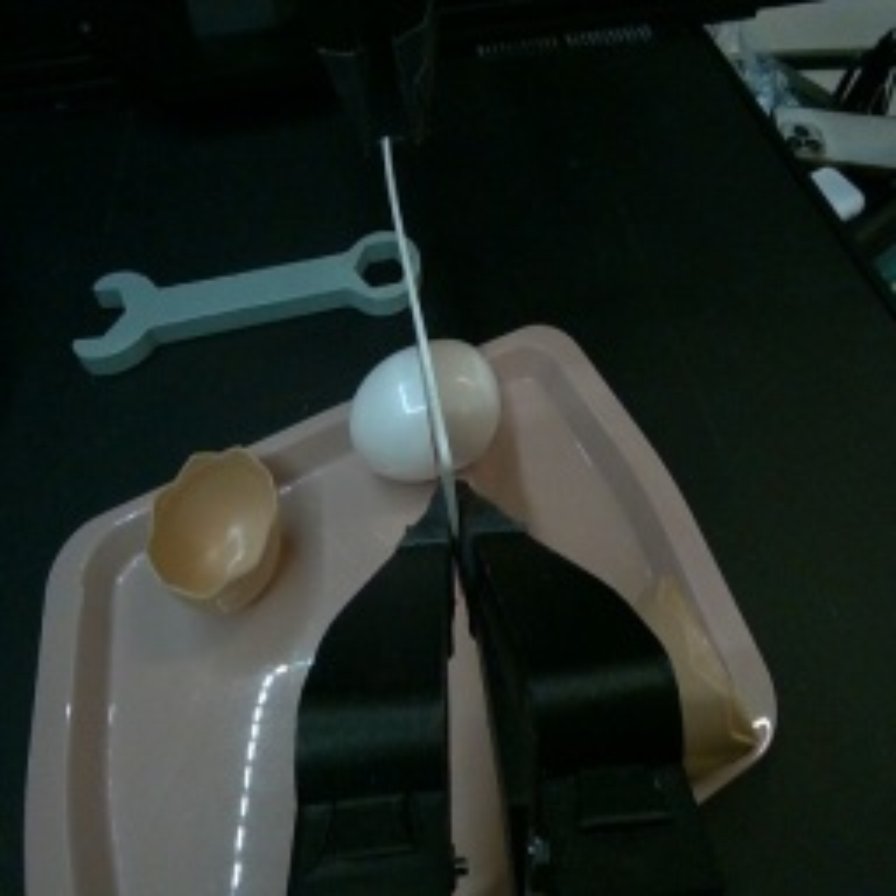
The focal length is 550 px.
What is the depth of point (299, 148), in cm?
30.2
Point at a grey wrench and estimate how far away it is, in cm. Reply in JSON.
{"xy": [246, 299], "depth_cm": 24.1}
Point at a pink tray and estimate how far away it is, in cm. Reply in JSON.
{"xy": [614, 491], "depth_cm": 20.8}
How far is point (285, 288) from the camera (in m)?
0.244
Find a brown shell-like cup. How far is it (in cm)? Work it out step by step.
Position in the image: (218, 526)
Edges: (152, 528), (281, 528)
Size in the image = 281 - 152 = 129 px
Actual size ≈ 4.2 cm
Distance = focal length * actual size / size in the image = 550 * 4.2 / 129 = 17.9 cm
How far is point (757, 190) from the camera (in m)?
0.293
